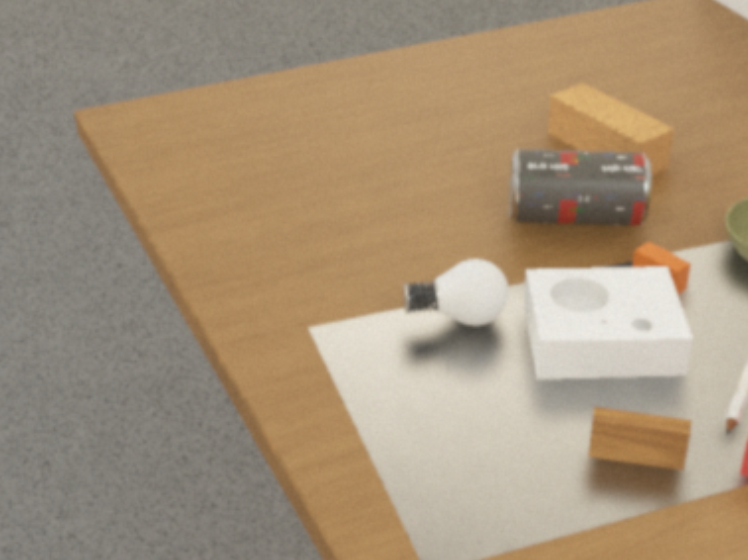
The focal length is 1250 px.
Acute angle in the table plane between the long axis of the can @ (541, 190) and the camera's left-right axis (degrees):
4°
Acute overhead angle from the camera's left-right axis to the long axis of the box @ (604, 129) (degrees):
52°
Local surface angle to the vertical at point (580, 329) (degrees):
89°
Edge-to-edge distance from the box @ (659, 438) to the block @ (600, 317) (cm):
7 centimetres
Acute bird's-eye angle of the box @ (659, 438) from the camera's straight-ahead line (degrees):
76°
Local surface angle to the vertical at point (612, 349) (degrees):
3°
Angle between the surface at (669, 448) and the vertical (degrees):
0°
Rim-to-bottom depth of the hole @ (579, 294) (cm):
2 centimetres
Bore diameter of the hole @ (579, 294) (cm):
5 centimetres
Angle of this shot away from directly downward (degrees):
55°
